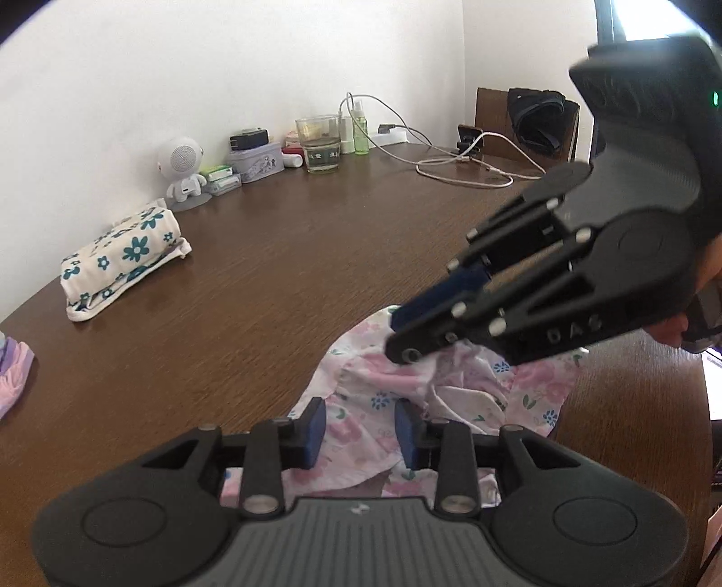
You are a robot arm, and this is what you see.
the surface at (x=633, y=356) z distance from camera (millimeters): 198
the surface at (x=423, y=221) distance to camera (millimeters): 378
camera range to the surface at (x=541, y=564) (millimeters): 40
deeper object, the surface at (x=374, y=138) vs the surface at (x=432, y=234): surface at (x=374, y=138)
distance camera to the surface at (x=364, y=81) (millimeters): 772
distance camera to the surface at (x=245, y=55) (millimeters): 497
